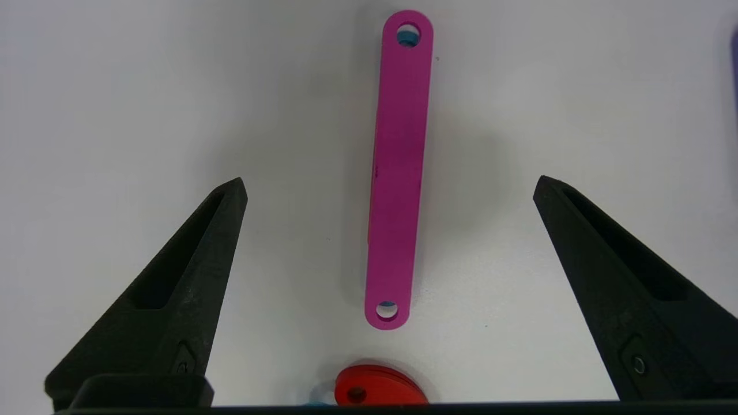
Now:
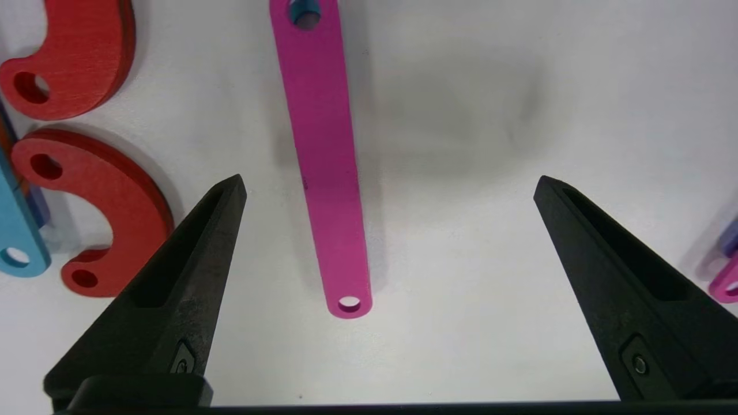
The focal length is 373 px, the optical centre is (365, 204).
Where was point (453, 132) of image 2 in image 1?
out of view
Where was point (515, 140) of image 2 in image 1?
out of view
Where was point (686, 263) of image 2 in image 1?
out of view
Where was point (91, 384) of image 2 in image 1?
on the gripper
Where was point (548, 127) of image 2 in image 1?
out of view
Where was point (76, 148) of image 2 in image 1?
out of view
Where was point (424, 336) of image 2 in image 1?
out of view
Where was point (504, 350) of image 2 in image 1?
out of view
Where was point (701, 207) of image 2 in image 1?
out of view
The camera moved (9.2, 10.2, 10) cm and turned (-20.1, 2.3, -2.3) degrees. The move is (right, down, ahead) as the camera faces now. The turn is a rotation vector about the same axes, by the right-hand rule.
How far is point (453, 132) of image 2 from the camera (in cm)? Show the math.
In image 1: out of view, so can't triangulate
Depth by eye ≈ 13.5 cm
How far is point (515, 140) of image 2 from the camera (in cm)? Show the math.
In image 1: out of view, so can't triangulate
Depth by eye ≈ 13.8 cm
